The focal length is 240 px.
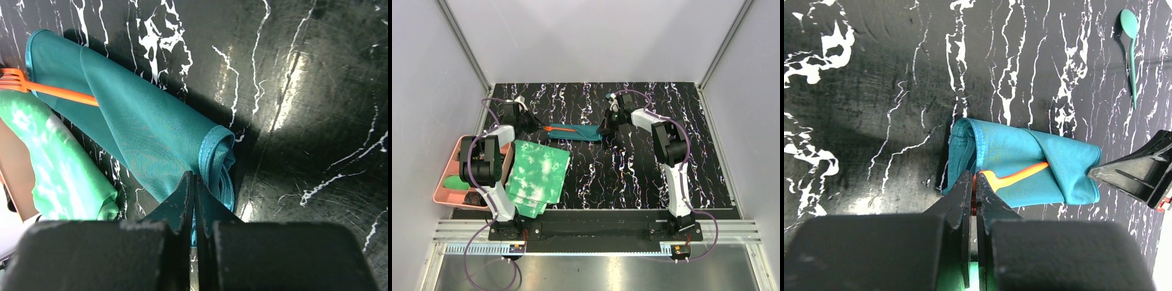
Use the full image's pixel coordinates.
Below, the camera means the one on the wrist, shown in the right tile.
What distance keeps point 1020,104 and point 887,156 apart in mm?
145

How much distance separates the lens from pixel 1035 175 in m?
0.256

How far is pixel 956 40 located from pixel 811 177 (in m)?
0.145

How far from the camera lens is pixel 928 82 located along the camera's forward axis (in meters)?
0.184

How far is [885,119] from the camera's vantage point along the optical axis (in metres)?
0.167

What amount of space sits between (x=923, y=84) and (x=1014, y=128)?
0.308ft

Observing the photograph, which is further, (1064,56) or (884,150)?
(1064,56)

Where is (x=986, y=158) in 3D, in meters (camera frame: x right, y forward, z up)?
(0.006, 0.200, -0.009)

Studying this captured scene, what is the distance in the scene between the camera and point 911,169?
0.185 m

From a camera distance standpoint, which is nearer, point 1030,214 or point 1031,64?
point 1031,64

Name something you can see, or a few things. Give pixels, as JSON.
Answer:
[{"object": "orange utensil", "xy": [1021, 173]}]

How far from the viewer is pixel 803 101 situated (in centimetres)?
13.7

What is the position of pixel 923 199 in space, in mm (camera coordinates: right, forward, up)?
(-45, 195, -43)

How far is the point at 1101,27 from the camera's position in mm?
332

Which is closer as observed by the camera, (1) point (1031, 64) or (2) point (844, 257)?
(2) point (844, 257)

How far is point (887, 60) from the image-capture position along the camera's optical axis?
0.163 metres

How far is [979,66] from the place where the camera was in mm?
211

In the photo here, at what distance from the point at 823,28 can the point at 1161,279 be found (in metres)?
1.022
